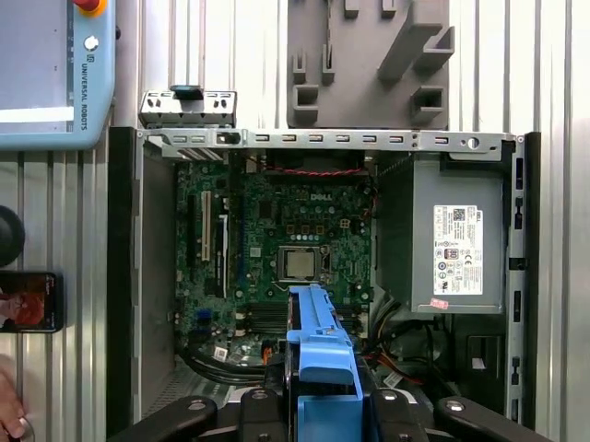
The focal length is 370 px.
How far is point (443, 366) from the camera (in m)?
0.46
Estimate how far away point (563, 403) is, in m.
0.47
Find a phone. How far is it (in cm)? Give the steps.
Pixel: (31, 295)
Endpoints: (31, 272), (31, 331)
Span in pixels = 331 - 272 = 59 px
Real span ~ 7.7 cm
Depth = focal length * real span / span in pixels = 370 * 7.7 / 59 = 48.3 cm
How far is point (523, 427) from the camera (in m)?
0.09
